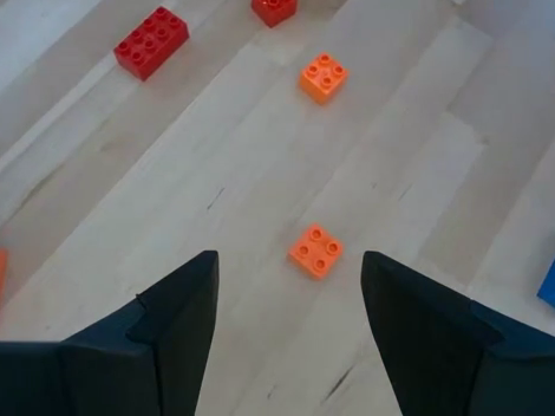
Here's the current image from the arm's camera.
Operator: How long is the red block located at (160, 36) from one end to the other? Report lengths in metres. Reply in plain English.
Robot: Looks like 0.066 m.
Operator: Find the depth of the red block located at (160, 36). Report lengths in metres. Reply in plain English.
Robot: It's about 0.338 m away.
